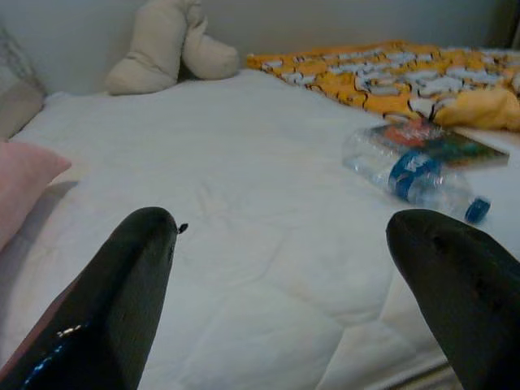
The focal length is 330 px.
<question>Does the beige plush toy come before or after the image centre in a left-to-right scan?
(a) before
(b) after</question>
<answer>a</answer>
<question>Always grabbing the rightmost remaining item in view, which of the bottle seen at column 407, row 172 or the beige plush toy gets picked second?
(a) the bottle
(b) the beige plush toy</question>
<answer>b</answer>
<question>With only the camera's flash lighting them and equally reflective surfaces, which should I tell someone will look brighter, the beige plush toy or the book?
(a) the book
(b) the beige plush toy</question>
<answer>a</answer>
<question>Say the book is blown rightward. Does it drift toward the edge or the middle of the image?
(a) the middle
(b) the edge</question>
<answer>b</answer>
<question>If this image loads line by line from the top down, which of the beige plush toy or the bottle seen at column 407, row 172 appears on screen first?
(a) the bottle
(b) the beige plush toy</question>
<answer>b</answer>
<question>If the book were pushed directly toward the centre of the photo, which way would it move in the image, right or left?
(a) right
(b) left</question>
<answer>b</answer>
